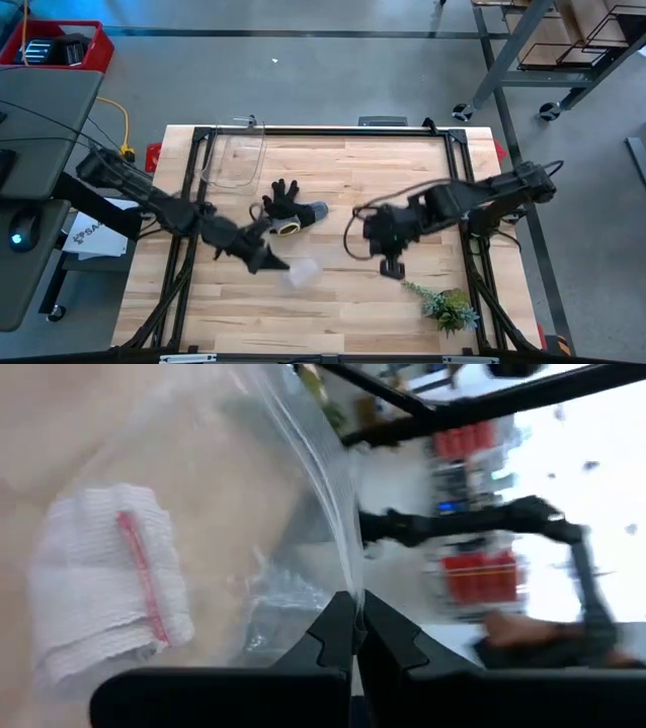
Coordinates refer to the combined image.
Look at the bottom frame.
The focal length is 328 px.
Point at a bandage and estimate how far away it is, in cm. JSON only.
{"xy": [106, 582], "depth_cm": 27.3}
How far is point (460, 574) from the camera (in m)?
4.67
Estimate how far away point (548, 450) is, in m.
4.09
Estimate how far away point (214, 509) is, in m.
0.40
